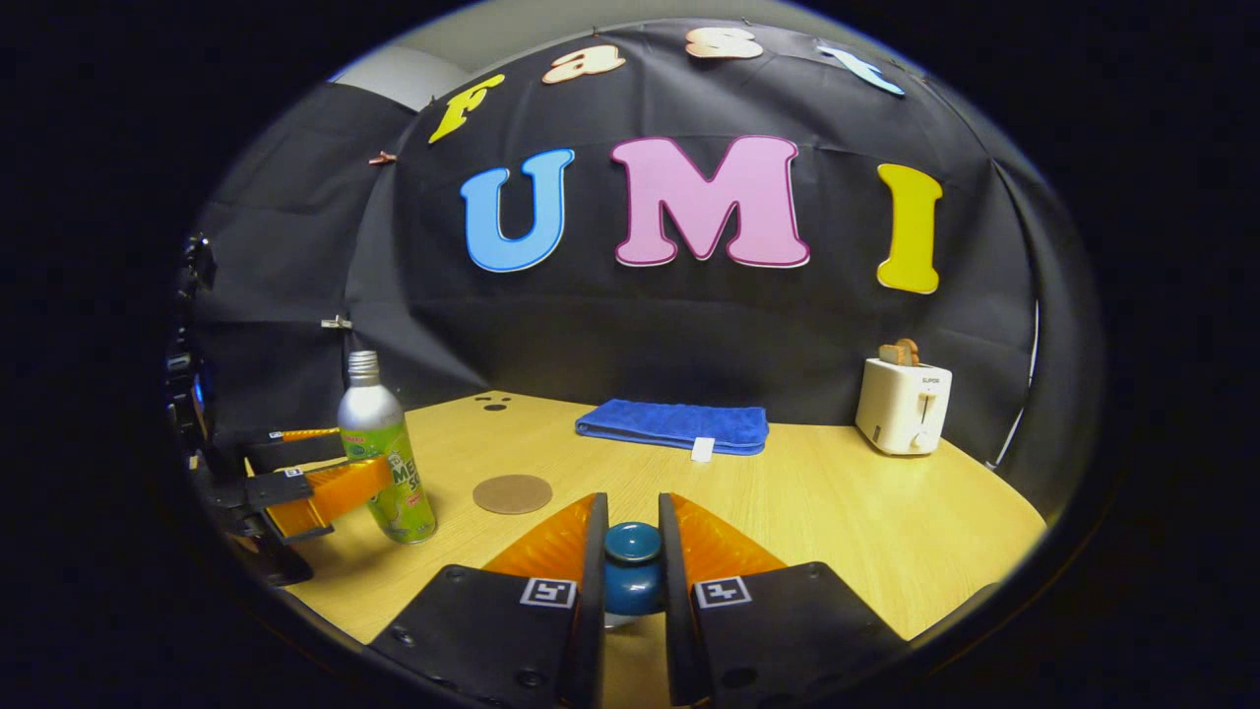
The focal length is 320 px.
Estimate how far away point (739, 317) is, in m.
0.60
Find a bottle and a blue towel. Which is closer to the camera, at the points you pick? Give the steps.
Bottle: at (369, 412), depth ≈ 17.5 cm
Blue towel: at (666, 424), depth ≈ 58.3 cm
Comparison: 17.5 < 58.3
Answer: bottle
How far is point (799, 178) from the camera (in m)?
0.45
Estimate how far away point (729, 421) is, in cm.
57.6
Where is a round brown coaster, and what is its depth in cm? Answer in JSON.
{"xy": [509, 493], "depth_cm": 33.7}
